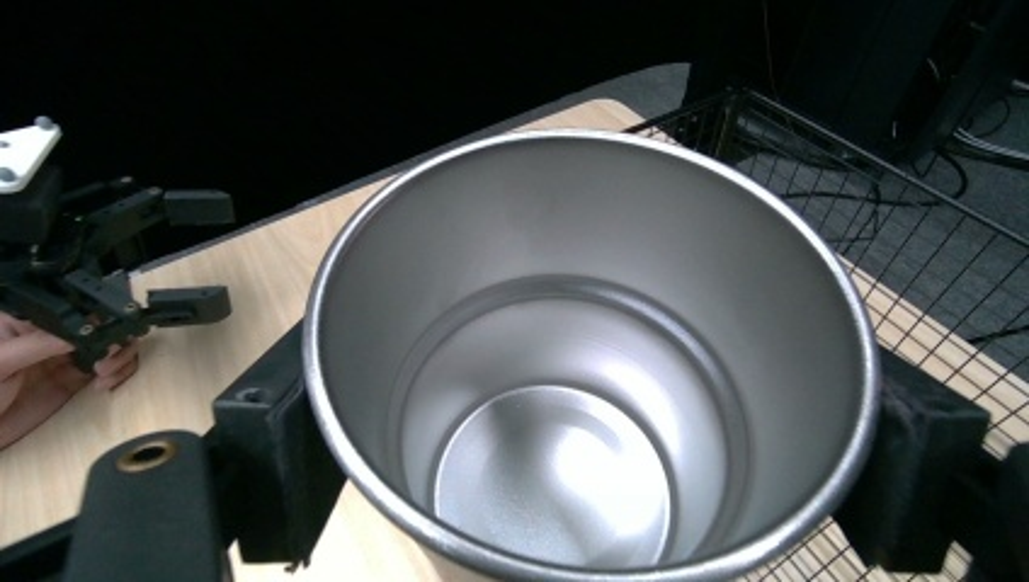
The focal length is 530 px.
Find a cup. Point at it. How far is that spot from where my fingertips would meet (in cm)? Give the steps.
Where the fingertips would meet: pixel (555, 321), depth ≈ 11.2 cm
Cup: pixel (588, 352), depth ≈ 11.4 cm
Ahead = object depth − fingertip depth = 11.4 − 11.2 = 0.2 cm
Right of the fingertips ≈ 0.7 cm
Down from the fingertips ≈ 0.7 cm
Total distance = √(ahead² + right² + down²) = √(0.2² + 0.7² + 0.7²) = 1.0 cm
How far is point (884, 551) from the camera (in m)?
0.07
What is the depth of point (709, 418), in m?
0.10
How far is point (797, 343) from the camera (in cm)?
7.5
